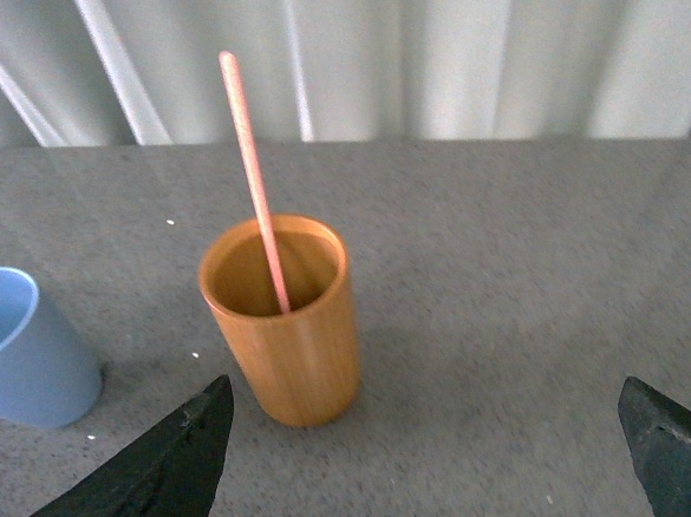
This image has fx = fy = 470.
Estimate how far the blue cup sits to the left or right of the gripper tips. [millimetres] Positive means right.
-212
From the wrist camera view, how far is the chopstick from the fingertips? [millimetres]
200
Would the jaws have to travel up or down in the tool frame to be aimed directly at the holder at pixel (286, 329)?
down
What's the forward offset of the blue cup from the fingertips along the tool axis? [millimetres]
142
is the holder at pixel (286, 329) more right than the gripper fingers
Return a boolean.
false
